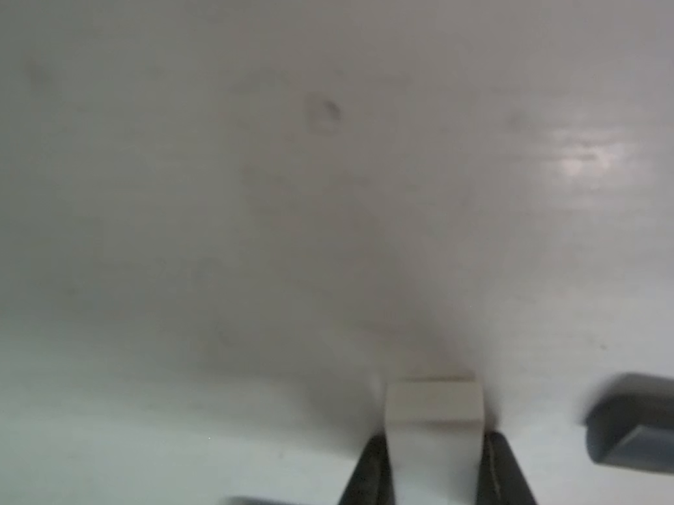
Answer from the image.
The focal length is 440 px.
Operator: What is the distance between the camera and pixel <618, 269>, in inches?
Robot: 2.3 inches
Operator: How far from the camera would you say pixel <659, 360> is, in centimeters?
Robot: 7.3 centimeters
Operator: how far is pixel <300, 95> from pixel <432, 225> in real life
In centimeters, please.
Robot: 2.3 centimeters
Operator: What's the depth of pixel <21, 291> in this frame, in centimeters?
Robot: 7.6 centimeters
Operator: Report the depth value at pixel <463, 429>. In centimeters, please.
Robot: 8.0 centimeters
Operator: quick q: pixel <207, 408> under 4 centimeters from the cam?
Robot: No
